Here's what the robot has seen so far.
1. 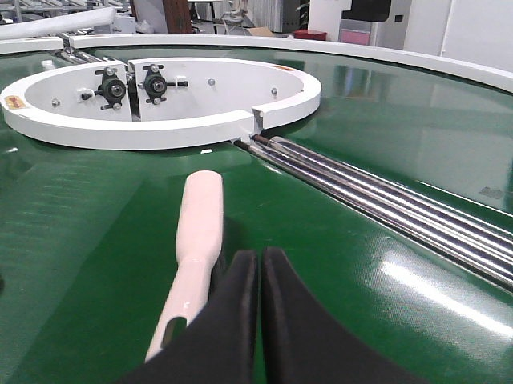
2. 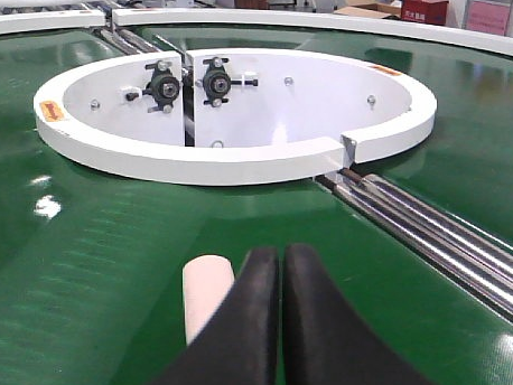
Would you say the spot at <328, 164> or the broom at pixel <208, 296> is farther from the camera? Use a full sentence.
From the camera's viewpoint, the farther of the spot at <328, 164> and the broom at pixel <208, 296> is the spot at <328, 164>.
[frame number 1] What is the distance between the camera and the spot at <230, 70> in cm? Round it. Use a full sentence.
The spot at <230, 70> sits 111 centimetres from the camera.
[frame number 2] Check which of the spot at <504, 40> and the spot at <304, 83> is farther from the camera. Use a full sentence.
Comparing how far the spot at <504, 40> and the spot at <304, 83> are from the camera, the farther is the spot at <504, 40>.
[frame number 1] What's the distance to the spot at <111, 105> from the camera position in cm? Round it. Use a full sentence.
The spot at <111, 105> appears at a camera distance of 103 centimetres.
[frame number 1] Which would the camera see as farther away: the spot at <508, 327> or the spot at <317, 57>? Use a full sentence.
Between the spot at <508, 327> and the spot at <317, 57>, the more distant from the lens is the spot at <317, 57>.
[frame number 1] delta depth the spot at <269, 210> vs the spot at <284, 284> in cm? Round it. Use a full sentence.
The front-to-back separation from the spot at <284, 284> back to the spot at <269, 210> is 37 centimetres.
